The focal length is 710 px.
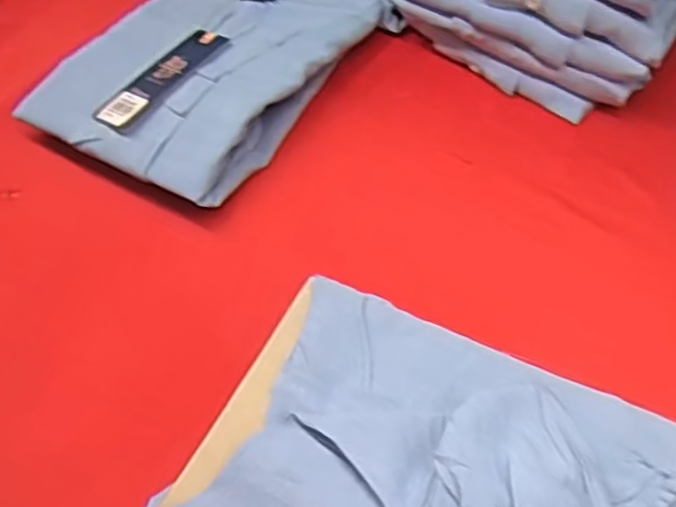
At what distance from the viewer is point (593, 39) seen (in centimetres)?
52.9

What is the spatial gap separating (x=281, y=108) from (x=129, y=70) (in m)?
0.132

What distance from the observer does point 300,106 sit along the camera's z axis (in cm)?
61.9

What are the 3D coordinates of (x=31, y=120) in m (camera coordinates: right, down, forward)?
(-0.254, -0.109, 0.630)

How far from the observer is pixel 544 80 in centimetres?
57.3

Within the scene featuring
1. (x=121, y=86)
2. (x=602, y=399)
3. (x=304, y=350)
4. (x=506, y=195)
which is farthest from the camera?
(x=121, y=86)

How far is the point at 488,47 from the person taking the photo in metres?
0.579

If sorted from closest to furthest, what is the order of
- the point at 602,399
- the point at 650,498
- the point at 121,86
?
the point at 650,498 → the point at 602,399 → the point at 121,86

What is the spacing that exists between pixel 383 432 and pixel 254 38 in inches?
14.20

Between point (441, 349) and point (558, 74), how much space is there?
0.251 metres

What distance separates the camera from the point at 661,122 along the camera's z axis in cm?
55.3

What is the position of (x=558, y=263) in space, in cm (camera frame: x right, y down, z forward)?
(16.8, 0.8, 52.9)

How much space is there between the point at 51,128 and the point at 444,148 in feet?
1.047

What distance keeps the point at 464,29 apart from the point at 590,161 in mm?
146

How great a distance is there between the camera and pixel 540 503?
14.52 inches

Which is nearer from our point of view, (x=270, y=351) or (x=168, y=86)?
(x=270, y=351)

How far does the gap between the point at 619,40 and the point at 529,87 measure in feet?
0.287

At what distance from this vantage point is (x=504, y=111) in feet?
1.940

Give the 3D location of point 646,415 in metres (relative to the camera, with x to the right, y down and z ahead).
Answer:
(0.187, 0.098, 0.413)

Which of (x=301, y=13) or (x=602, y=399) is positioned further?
(x=301, y=13)

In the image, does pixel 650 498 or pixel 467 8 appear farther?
pixel 467 8

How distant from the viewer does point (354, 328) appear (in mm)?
483

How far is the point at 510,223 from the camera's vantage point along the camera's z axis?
1.790 ft
